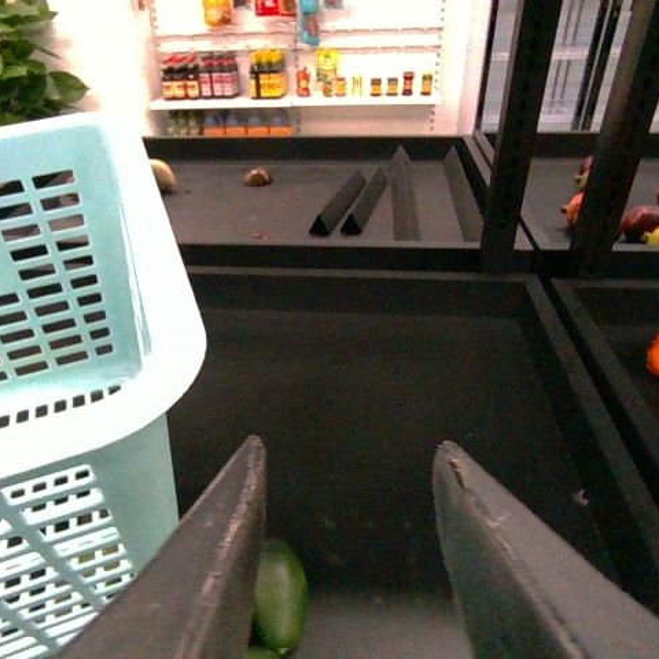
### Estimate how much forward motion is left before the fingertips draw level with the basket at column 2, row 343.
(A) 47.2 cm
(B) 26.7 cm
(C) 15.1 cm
B

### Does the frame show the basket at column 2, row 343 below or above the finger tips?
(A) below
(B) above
B

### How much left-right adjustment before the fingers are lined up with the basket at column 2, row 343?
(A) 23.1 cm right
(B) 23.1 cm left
B

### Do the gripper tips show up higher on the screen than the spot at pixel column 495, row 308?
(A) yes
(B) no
B

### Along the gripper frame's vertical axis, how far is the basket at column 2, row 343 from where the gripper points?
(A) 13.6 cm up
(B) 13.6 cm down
B

